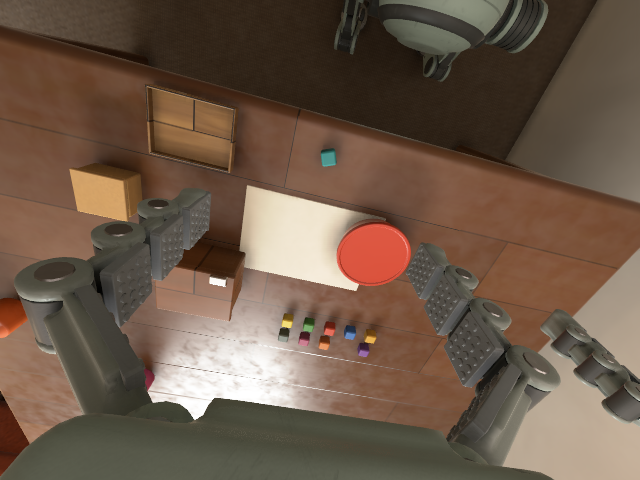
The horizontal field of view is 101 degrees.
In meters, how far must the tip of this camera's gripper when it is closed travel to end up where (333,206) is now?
0.343

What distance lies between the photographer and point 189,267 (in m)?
0.453

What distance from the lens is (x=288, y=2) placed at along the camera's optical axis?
3.013 ft

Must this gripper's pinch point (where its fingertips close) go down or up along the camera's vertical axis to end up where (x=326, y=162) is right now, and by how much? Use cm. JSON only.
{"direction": "up", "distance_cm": 12.2}

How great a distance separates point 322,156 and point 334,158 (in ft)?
0.064

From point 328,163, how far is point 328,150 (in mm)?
20

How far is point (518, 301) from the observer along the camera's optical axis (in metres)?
0.594

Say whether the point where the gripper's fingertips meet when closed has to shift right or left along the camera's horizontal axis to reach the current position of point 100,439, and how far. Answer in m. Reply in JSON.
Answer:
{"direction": "left", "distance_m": 0.025}

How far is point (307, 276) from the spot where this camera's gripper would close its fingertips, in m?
0.424

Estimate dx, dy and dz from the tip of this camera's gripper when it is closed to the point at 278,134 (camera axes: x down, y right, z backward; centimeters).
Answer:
(-16.8, -6.5, -28.1)

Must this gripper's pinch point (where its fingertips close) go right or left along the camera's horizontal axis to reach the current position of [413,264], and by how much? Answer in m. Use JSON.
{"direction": "right", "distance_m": 0.056}

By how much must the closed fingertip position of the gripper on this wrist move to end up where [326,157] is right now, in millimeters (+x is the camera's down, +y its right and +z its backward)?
(-129, 12, -274)

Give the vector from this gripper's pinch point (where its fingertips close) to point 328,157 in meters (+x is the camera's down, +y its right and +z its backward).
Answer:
(-0.129, 0.016, -0.274)

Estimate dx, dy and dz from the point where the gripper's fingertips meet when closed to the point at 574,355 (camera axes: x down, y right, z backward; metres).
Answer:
(0.091, 0.197, -0.055)

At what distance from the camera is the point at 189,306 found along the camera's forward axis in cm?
48.8

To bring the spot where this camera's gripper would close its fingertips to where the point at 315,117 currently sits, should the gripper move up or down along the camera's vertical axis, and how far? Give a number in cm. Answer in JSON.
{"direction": "up", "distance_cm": 19.2}

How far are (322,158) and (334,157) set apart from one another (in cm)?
1.9

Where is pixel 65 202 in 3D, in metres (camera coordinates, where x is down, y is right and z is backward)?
(-0.069, -0.471, -0.493)

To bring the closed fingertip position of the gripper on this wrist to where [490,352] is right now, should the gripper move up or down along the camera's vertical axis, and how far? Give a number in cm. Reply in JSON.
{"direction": "down", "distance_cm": 4.1}

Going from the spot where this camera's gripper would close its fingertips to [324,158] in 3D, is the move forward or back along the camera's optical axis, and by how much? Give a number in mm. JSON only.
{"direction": "forward", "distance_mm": 275}
